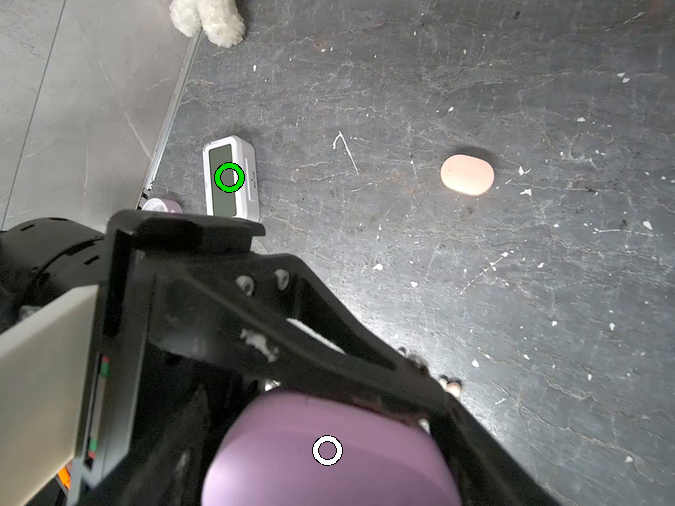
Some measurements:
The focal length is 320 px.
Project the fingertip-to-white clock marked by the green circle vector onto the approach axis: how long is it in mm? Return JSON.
{"result_mm": 419}

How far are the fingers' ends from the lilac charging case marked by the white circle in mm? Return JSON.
{"result_mm": 26}

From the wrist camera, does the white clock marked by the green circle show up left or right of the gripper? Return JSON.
{"result": "left"}

